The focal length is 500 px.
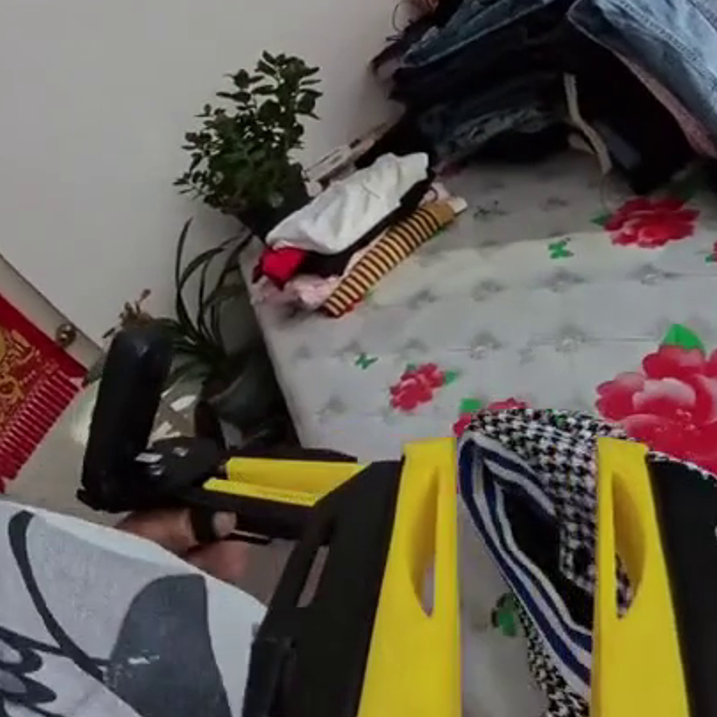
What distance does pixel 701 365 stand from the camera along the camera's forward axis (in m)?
0.434

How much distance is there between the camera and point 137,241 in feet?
5.767

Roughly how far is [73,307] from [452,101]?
4.974 ft

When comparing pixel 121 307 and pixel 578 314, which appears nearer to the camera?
pixel 578 314

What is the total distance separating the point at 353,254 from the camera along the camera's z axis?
0.961 metres

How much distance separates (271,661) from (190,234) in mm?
1863

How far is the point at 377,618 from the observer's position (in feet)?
0.237

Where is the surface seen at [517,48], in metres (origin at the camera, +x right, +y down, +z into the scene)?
(0.251, -0.584, 0.815)

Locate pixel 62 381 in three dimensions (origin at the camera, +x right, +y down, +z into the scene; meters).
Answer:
(-1.294, 0.048, 2.052)

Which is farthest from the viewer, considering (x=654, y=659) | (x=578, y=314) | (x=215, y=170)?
(x=215, y=170)

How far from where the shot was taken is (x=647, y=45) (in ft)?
1.705

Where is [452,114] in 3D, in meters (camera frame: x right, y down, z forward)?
(0.180, -0.552, 1.061)

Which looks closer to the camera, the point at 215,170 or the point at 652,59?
the point at 652,59

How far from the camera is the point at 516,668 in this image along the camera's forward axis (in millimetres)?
329

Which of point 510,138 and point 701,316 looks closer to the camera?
point 701,316

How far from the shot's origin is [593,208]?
0.795 meters

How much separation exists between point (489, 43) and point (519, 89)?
0.113 m

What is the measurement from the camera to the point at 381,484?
10.1 cm

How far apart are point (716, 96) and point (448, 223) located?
23.61 inches

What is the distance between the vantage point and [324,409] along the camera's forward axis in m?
0.791

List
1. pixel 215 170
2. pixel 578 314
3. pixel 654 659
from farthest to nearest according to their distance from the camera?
pixel 215 170
pixel 578 314
pixel 654 659

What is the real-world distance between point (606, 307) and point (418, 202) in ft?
1.732

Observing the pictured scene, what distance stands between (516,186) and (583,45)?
354 mm
